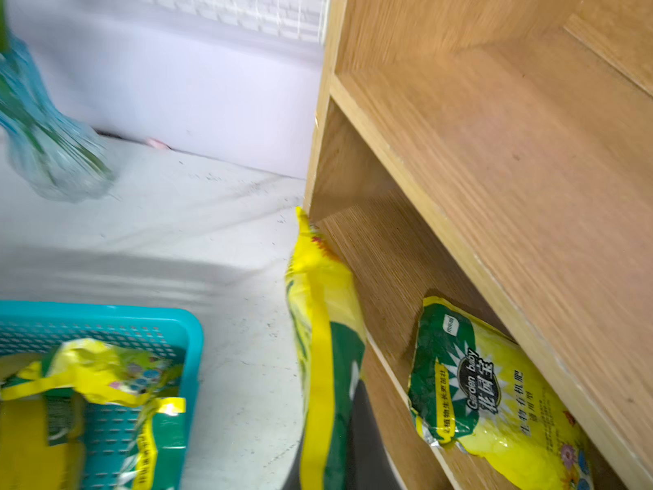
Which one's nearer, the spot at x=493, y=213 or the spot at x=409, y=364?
The spot at x=493, y=213.
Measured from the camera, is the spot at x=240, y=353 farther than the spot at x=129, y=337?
Yep.
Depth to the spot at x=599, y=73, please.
21.3 cm.
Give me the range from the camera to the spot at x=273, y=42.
33.2 cm.
